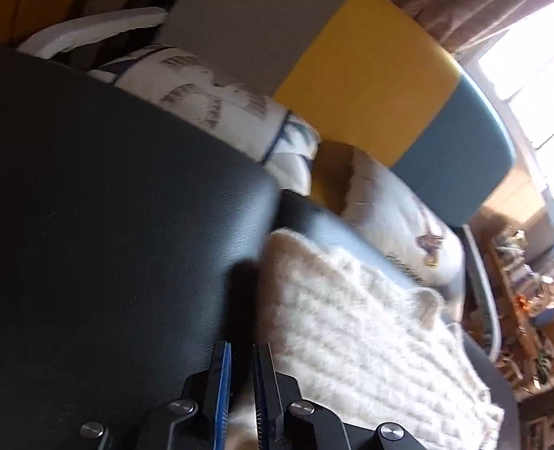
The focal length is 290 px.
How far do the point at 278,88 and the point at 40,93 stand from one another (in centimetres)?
59.5

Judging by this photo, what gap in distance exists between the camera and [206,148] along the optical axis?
0.870 feet

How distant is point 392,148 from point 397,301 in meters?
0.612

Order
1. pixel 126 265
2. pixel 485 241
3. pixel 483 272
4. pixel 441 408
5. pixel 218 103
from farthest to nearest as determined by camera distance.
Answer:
pixel 485 241 → pixel 483 272 → pixel 218 103 → pixel 441 408 → pixel 126 265

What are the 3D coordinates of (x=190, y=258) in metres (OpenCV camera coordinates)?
(-0.056, 0.021, 0.182)

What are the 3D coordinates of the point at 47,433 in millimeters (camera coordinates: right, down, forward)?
(-101, 90, 73)

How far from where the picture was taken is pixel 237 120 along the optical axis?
0.504 m

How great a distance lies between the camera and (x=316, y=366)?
146 mm

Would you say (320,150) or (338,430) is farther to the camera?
(320,150)

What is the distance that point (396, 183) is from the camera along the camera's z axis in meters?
0.711

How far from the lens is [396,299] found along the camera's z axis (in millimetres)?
259

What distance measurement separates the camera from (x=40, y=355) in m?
0.094

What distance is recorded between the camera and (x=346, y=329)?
17.8cm

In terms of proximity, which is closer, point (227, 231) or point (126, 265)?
point (126, 265)

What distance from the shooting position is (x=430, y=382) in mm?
209

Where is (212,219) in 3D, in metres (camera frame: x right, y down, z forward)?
(-0.047, -0.005, 0.214)

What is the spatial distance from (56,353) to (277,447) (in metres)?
0.114

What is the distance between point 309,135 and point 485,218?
1.042m

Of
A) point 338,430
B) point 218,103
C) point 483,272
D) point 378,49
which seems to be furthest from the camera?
point 483,272

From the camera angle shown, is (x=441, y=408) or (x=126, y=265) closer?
(x=126, y=265)

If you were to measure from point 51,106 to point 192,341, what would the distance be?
24.1 centimetres

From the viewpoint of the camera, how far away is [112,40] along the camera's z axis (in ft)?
1.529

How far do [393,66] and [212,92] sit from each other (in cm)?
47.6
